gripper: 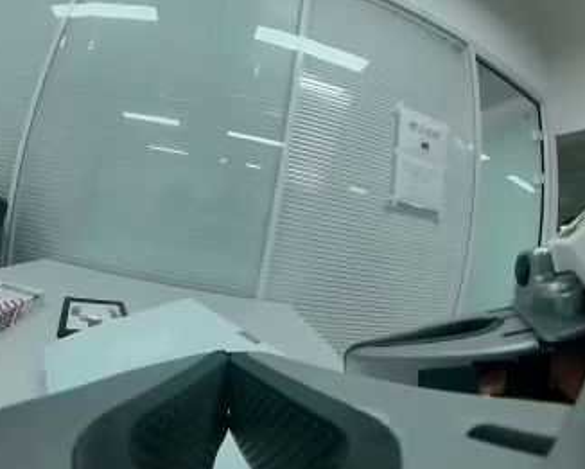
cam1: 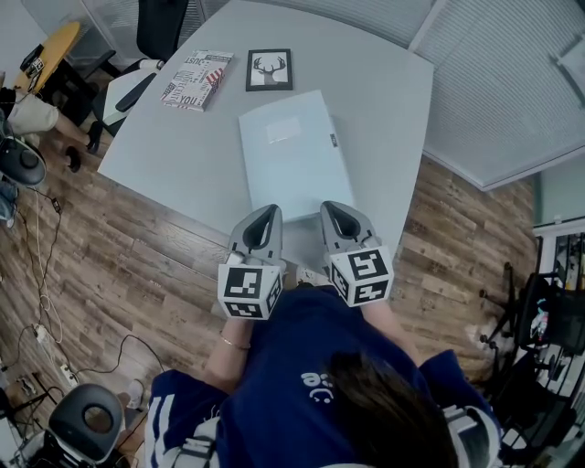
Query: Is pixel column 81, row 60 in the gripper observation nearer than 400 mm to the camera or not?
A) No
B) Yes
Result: A
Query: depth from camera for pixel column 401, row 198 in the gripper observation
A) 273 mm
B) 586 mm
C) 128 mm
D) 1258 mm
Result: D
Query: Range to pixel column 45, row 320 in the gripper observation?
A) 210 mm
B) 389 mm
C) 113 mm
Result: B
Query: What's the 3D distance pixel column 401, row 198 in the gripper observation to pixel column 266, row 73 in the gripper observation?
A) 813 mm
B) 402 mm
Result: A
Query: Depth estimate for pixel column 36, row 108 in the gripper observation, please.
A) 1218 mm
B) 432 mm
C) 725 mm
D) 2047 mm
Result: C
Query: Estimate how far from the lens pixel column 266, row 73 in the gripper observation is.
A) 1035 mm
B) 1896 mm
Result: A
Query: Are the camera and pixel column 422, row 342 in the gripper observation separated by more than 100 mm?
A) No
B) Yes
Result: B
